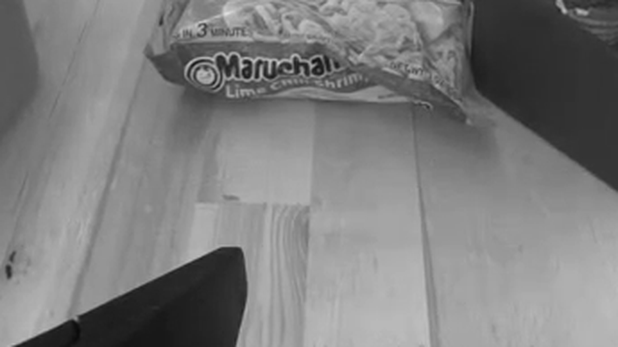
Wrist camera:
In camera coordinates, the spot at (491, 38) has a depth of 24.2 centimetres.
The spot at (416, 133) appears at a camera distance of 25.4 centimetres.
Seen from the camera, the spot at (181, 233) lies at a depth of 22.7 centimetres.
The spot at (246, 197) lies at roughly 23.6 centimetres from the camera.
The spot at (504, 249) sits 21.9 centimetres from the camera.
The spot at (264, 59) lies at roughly 23.8 centimetres from the camera.
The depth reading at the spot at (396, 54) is 23.4 centimetres.
